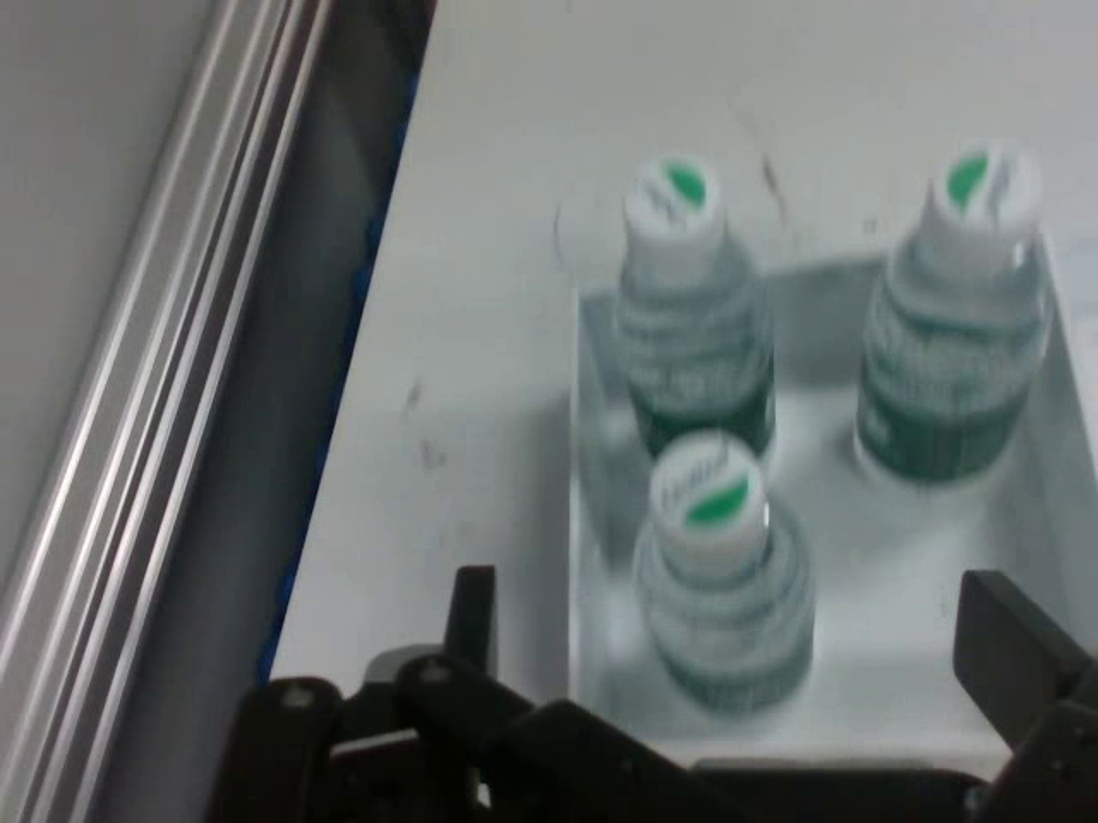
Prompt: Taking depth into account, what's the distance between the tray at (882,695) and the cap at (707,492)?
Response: The direct distance between the tray at (882,695) and the cap at (707,492) works out to 18.8 cm.

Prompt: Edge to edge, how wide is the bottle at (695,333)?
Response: The bottle at (695,333) is approximately 5.3 cm in width.

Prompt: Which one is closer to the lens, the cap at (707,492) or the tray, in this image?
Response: From the camera's viewpoint, the closer of the cap at (707,492) and the tray is the cap.

